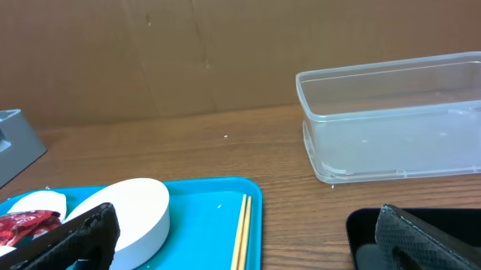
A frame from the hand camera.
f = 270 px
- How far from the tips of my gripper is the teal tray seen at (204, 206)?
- 287 millimeters
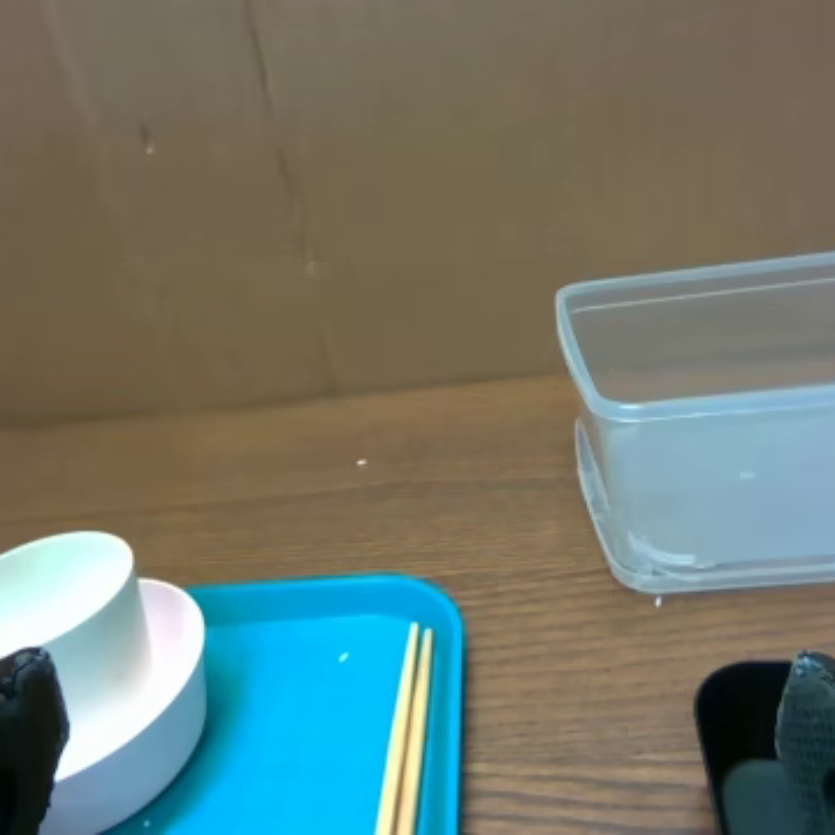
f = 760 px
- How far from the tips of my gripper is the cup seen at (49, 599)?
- 237 millimeters
